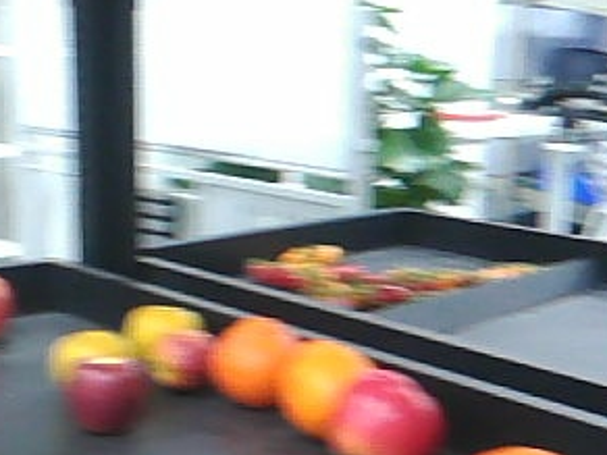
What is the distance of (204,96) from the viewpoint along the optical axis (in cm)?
217.8

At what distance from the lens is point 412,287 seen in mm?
1510

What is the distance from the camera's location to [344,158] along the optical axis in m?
1.92

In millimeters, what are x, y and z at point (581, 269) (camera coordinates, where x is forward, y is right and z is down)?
(1631, 433, 67)

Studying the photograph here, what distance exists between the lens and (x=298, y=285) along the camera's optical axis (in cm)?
155.3

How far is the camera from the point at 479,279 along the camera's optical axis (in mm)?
1599

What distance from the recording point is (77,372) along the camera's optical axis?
3.113 ft

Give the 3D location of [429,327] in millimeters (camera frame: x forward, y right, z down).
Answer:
(1338, 162, 131)

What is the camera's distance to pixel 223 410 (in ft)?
3.40

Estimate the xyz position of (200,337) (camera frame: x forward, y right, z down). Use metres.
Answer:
(1.089, -0.111, 0.118)

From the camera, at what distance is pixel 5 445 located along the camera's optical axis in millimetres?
912

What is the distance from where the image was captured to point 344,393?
888 mm

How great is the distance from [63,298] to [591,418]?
766 millimetres
